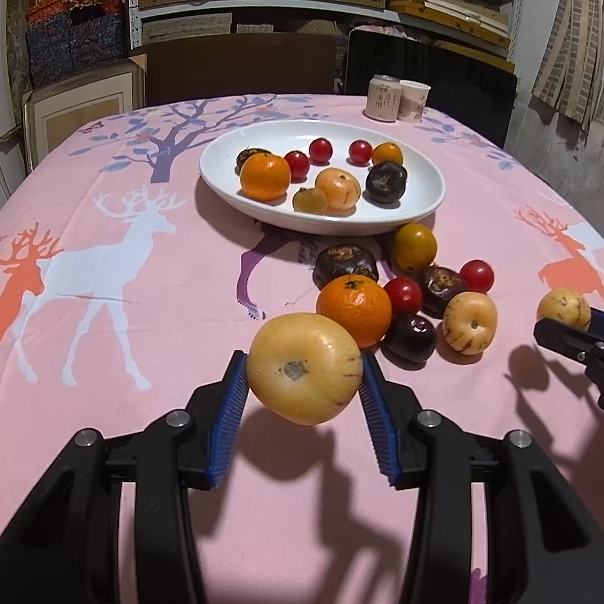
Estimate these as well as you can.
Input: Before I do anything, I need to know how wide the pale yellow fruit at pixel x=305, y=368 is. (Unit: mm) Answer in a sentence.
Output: For the pale yellow fruit at pixel x=305, y=368, the width is 43 mm.
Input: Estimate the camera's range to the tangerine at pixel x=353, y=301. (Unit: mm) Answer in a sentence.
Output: The photo places the tangerine at pixel x=353, y=301 at a depth of 175 mm.
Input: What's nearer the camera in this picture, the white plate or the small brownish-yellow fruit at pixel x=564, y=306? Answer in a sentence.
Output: Measured from the camera, the closer of the white plate and the small brownish-yellow fruit at pixel x=564, y=306 is the small brownish-yellow fruit.
